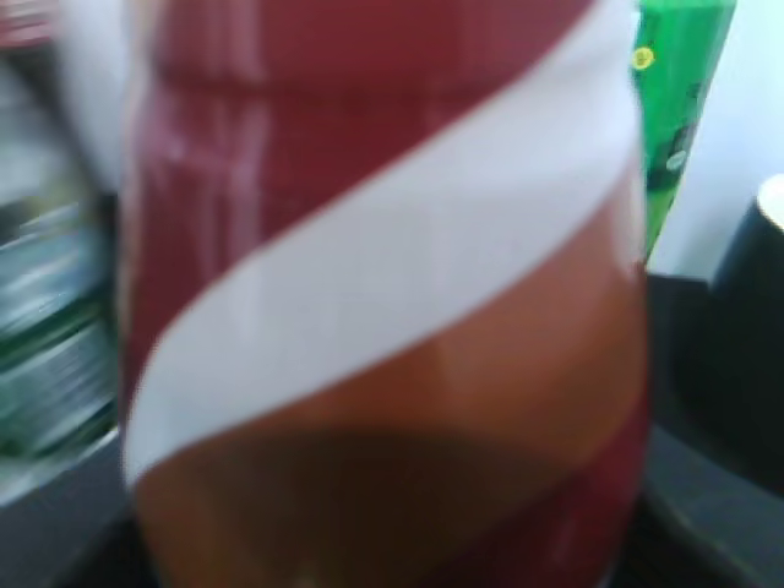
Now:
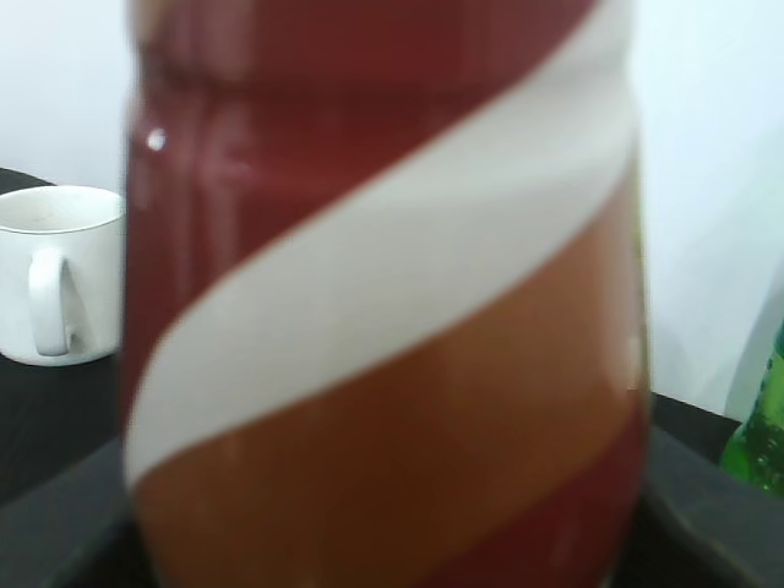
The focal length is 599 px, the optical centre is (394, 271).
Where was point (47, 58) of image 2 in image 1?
out of view
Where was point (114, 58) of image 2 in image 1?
out of view
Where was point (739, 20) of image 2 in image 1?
out of view
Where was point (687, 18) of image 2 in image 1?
out of view
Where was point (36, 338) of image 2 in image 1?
out of view
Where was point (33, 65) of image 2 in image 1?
out of view
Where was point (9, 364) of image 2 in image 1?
out of view
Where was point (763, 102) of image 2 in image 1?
out of view
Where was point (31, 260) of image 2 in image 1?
out of view
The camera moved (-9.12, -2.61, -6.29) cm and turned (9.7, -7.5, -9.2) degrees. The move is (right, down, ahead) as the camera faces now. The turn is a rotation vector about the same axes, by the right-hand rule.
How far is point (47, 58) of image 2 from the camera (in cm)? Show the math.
Match in image 1: out of view, so can't triangulate
Estimated depth ≈ 52.6 cm
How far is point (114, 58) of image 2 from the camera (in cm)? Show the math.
Match in image 1: out of view, so can't triangulate
Estimated depth ≈ 48.6 cm
